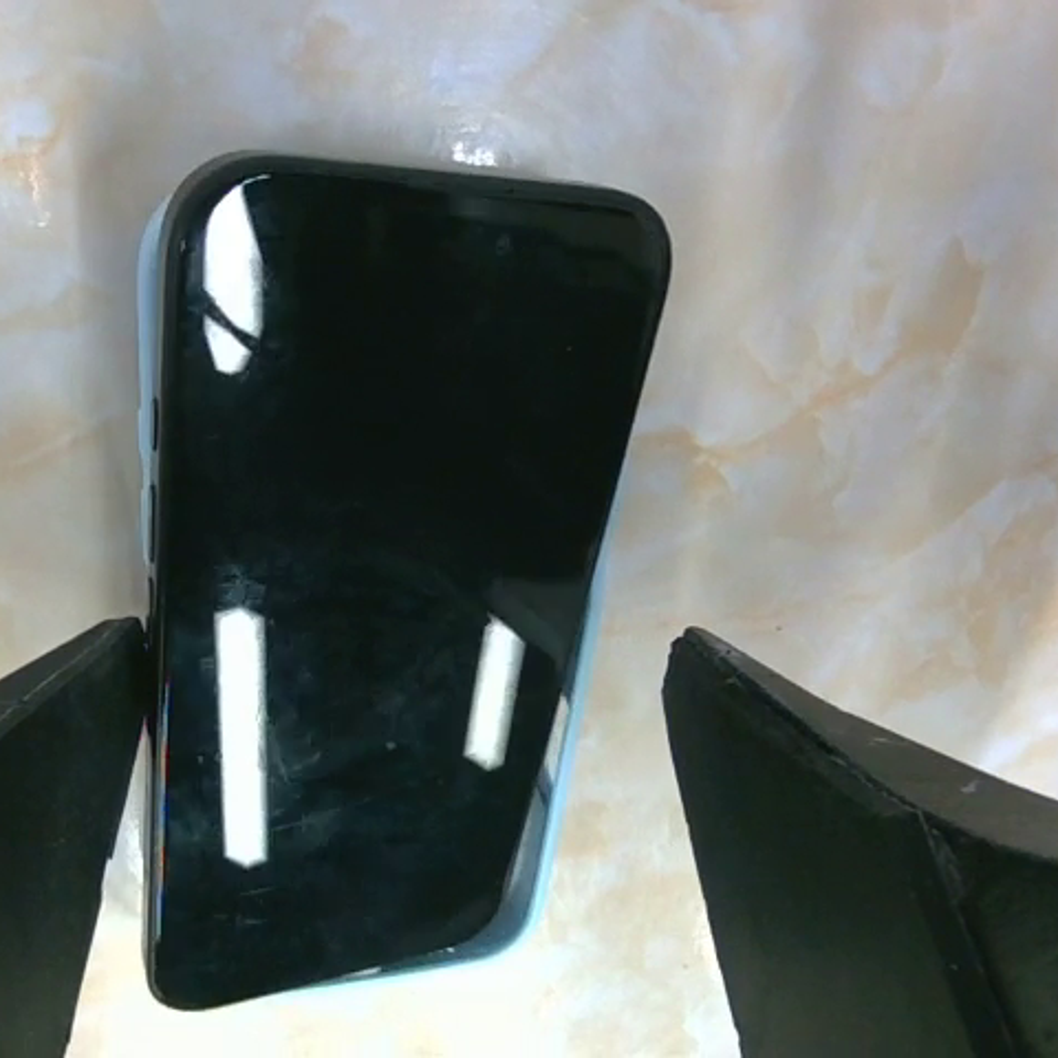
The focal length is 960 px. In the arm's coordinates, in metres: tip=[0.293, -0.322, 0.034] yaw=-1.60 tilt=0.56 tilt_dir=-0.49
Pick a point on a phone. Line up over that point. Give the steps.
Phone: at (404, 314)
Spot straight below the gripper: (397, 652)
Error right in the image ≈ -0.002 m
Error up in the image ≈ 0.054 m
Image right, in the arm's axes = (cos(yaw), sin(yaw)) = (cos(-1.60), sin(-1.60)) = (-0.029, -1.000)
Image up, in the arm's axes = (-sin(yaw), cos(yaw)) = (1.000, -0.029)
Move = error right × image right + error up × image up = -0.002 × (-0.029, -1.000) + 0.054 × (1.000, -0.029) = (0.054, 0.000) m
Target = tip + move = (0.293, -0.322) + (0.054, 0.000) = (0.347, -0.322) m
Distance to move = √(0.054² + 0.000²) = 0.054 m
Already lined up (within 0.02 m)? 0.054 ≥ 0.02, so no
